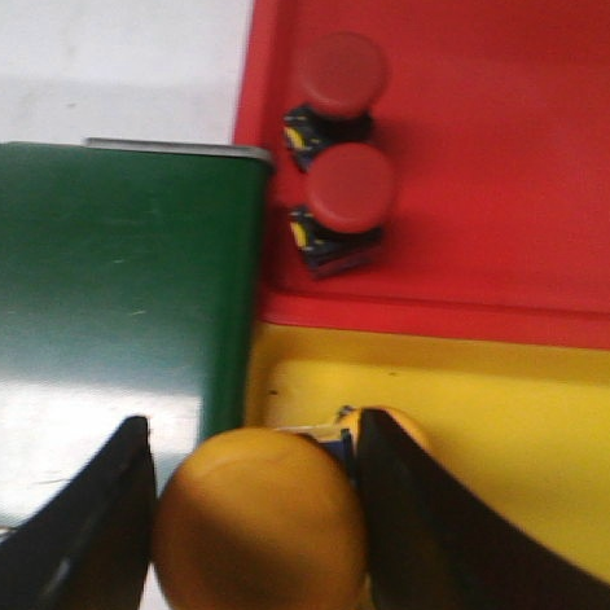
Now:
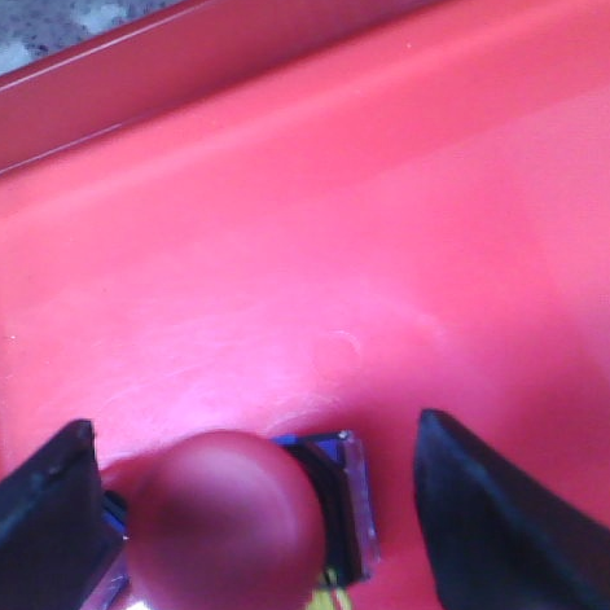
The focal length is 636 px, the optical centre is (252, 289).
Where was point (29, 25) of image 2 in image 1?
out of view
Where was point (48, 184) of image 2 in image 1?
out of view
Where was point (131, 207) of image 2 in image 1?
out of view
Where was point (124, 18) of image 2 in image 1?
out of view
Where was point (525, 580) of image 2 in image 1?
on the gripper
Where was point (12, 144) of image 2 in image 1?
out of view
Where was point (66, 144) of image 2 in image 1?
out of view
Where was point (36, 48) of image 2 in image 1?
out of view
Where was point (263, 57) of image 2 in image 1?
out of view
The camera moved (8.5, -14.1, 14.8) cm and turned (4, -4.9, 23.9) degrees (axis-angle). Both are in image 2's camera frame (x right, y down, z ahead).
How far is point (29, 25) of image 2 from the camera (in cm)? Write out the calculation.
Match in image 1: out of view, so can't triangulate
Depth by eye ~ 17.1 cm
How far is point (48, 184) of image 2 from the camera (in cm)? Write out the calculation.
Match in image 1: out of view, so can't triangulate
Depth by eye ~ 23.6 cm
